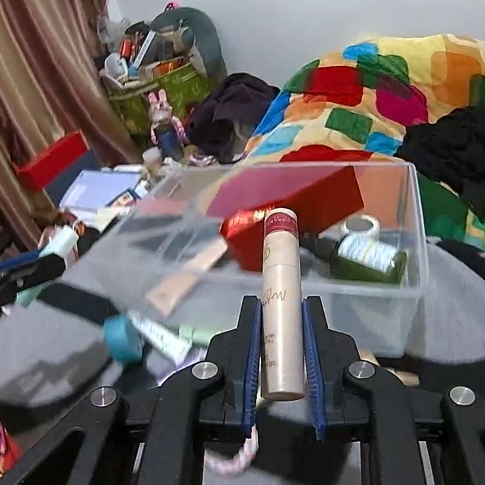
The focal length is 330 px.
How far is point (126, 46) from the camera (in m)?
1.72
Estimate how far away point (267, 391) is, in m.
0.10
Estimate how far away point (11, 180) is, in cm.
133.3
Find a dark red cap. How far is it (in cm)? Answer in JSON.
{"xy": [281, 223], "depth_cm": 14.1}
